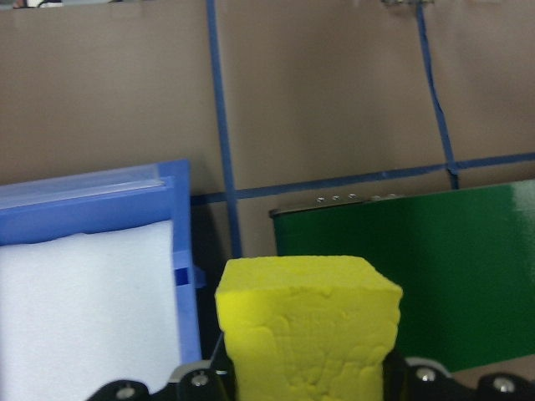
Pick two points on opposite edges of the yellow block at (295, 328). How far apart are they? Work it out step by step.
Real size: about 6.5 cm
Edges: (221, 328), (396, 328)
Size in pixels = 396 - 221 = 175 px
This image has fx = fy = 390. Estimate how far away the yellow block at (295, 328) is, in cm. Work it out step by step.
Distance from the camera = focal length * real size / size in pixels = 390 * 6.5 / 175 = 14.5 cm
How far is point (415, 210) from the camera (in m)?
0.32
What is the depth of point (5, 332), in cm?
31.0
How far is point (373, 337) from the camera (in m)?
0.14
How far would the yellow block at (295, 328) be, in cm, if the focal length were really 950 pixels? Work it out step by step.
Distance from the camera = focal length * real size / size in pixels = 950 * 6.5 / 175 = 35.3 cm
